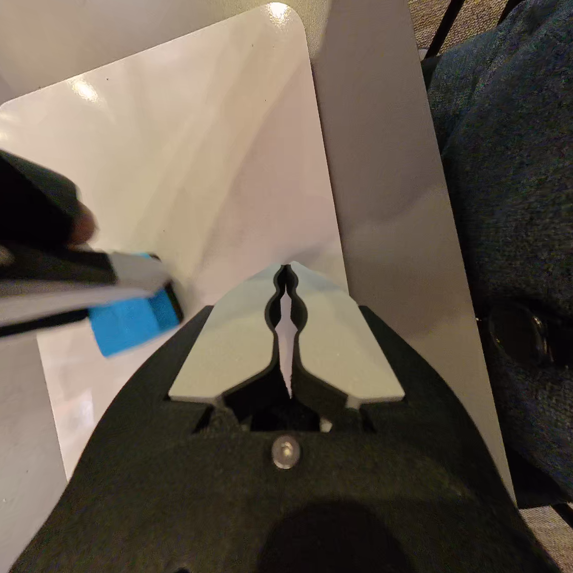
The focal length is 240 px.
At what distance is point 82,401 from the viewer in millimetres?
176

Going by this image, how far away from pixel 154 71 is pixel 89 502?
208 millimetres

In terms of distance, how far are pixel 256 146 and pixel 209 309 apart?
0.106m

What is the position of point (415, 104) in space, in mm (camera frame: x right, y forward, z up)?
(69, 128, 97)

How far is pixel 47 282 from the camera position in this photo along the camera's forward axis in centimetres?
7.2

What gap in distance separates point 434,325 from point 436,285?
2.3cm

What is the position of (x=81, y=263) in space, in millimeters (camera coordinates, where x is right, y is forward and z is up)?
(-71, 84, 8)

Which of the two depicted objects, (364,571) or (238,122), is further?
(238,122)

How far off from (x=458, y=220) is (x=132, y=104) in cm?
21.0

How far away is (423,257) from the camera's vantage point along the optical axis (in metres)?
0.133

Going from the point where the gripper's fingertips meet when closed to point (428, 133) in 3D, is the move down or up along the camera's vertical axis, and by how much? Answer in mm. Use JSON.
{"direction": "up", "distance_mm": 71}

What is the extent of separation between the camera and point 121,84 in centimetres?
15.4

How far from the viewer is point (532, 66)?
93 millimetres

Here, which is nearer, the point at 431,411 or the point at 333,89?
the point at 431,411

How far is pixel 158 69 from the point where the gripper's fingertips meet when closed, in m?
0.148

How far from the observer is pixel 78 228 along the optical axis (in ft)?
0.298

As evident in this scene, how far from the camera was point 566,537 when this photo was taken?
2.592ft

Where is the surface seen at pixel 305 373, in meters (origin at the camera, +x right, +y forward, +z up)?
(0.005, 0.069, -0.025)

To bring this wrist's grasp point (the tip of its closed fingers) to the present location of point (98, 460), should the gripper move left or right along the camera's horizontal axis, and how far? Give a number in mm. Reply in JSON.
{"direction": "left", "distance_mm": 41}

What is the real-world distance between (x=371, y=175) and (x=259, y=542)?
0.150m

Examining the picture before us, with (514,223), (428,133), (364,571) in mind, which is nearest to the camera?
(364,571)

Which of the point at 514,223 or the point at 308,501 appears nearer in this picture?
the point at 308,501

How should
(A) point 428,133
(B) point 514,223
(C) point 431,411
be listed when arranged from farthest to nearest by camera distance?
(A) point 428,133
(B) point 514,223
(C) point 431,411

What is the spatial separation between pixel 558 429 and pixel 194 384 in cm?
15.0

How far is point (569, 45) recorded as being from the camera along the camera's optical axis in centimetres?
8.2

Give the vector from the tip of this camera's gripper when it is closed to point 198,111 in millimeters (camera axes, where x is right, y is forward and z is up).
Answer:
(-54, 4, 96)

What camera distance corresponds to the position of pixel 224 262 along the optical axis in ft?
0.497
